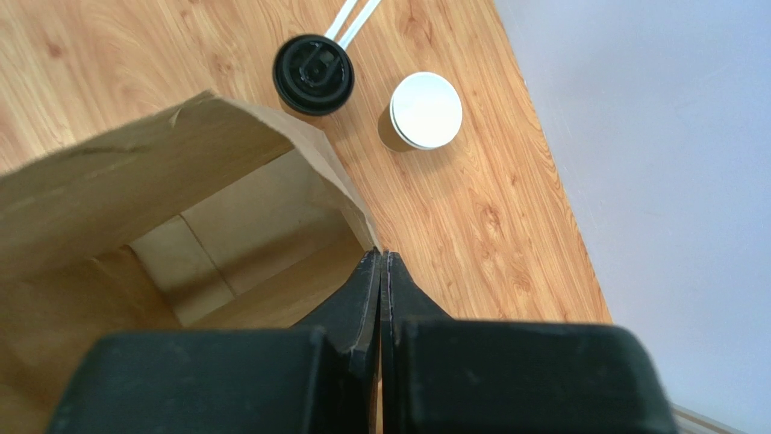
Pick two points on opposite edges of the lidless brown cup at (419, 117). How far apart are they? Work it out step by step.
Real span ≈ 9.1 cm
Edge pixels: (417, 72), (421, 149)
Apparent span = √((421 − 417)² + (149 − 72)²) = 77 px
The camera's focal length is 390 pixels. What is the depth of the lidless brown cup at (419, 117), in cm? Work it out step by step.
Distance from the camera = focal length × real span ÷ apparent span = 390 × 9.1 ÷ 77 = 46.1 cm
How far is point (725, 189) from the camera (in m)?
0.435
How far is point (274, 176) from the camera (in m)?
0.479
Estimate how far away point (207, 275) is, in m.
0.463
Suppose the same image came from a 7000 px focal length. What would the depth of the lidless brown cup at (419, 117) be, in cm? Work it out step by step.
Distance from the camera = focal length × real span ÷ apparent span = 7000 × 9.1 ÷ 77 = 827.3 cm
